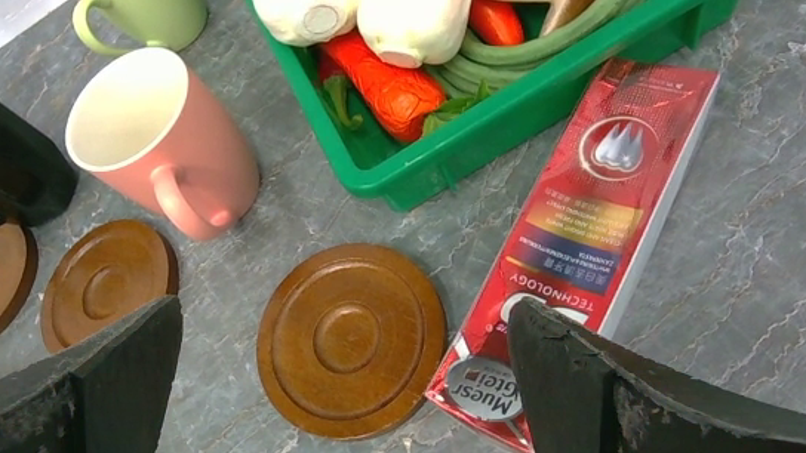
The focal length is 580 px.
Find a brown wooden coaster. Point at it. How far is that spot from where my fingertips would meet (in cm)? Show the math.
Where the fingertips would meet: pixel (341, 313), depth ≈ 14.9 cm
Brown wooden coaster: pixel (350, 367), depth ≈ 31.3 cm
Forward = object depth - fingertip depth = 31.3 - 14.9 = 16.4 cm
Right of the fingertips ≈ 0.2 cm
Down from the fingertips ≈ 4.9 cm
Straight-line distance = sqrt(forward^2 + right^2 + down^2) = sqrt(16.4^2 + 0.2^2 + 4.9^2) = 17.1 cm
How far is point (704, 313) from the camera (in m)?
0.27
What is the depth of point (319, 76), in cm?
38.1
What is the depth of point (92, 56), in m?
0.54
